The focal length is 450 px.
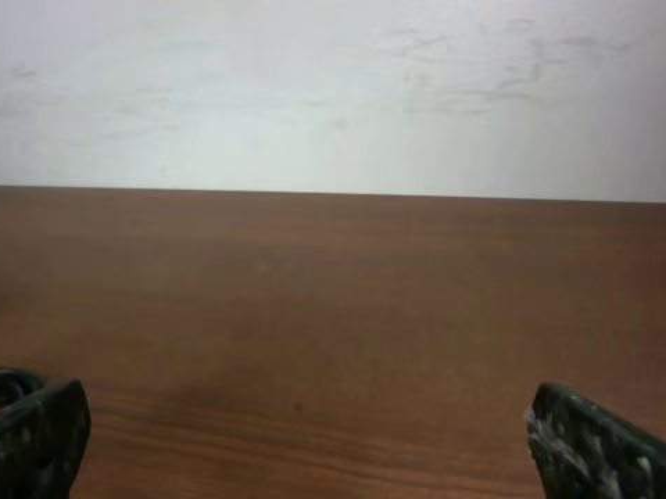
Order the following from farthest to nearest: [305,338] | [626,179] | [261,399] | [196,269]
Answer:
[626,179], [196,269], [305,338], [261,399]

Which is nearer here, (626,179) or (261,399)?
(261,399)

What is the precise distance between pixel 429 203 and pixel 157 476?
45.8cm

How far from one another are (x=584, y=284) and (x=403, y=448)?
10.41 inches

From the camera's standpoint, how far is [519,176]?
59.4 cm

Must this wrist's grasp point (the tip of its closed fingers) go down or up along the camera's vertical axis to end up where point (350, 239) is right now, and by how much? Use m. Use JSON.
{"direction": "up", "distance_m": 0.047}

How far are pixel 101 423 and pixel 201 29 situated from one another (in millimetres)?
470

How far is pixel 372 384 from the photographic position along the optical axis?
33.1cm

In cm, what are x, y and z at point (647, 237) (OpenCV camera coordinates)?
(35.0, -1.3, 51.8)

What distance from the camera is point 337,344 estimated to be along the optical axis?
1.212 feet

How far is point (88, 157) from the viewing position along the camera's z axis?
25.95 inches

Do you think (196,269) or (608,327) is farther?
(196,269)

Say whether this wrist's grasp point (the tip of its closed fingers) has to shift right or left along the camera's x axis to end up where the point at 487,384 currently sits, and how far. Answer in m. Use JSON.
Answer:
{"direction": "right", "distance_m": 0.117}

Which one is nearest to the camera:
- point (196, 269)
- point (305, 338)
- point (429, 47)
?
point (305, 338)

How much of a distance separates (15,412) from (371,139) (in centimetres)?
55.9

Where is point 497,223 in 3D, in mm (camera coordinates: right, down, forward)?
(197, -31, 551)

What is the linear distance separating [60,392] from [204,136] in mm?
583

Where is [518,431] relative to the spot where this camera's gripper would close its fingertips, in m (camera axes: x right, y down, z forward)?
(0.124, 0.083, 0.201)

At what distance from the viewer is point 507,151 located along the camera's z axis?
1.906 ft

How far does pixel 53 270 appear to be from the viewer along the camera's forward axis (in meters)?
0.477

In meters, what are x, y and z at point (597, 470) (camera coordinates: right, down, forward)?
(0.044, 0.037, 0.077)

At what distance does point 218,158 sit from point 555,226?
0.447 metres

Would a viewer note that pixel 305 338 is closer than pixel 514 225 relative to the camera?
Yes

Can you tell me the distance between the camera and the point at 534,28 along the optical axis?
0.512 m

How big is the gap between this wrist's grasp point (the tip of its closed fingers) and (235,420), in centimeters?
23.3

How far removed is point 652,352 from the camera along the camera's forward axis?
14.14 inches

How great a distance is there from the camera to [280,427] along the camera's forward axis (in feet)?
0.979
